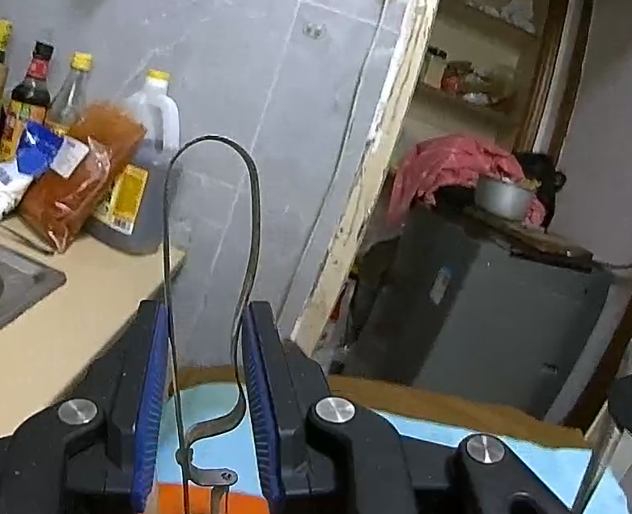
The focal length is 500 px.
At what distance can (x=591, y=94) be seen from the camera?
63.19 inches

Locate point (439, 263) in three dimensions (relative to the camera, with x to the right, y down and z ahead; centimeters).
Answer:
(33.9, 2.4, 133.3)

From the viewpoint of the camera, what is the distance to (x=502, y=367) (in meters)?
1.25

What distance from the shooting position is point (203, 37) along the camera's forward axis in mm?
668

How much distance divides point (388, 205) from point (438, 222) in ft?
1.92

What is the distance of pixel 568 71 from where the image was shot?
177.2 centimetres

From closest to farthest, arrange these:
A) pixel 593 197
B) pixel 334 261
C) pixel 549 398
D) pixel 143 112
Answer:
1. pixel 143 112
2. pixel 334 261
3. pixel 549 398
4. pixel 593 197

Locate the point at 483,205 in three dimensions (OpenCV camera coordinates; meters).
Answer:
(0.525, -0.144, 1.484)

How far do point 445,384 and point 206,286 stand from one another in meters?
0.76

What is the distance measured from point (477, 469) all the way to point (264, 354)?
0.05m

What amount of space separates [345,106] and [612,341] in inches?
32.04

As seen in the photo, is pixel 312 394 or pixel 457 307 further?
pixel 457 307

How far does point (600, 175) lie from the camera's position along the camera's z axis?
4.826 ft

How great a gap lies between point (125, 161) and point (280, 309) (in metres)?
0.34

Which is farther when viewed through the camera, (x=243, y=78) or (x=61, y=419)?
(x=243, y=78)

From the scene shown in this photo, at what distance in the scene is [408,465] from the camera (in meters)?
0.08

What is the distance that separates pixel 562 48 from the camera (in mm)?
1794

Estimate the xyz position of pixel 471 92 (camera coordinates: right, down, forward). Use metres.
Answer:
(0.687, -0.664, 1.974)

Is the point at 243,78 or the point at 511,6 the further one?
the point at 511,6

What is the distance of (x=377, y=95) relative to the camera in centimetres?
70.7

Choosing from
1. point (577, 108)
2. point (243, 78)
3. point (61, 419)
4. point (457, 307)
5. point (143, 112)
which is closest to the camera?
point (61, 419)

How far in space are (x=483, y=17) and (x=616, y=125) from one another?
78.8 cm

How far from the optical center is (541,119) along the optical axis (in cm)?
189.6
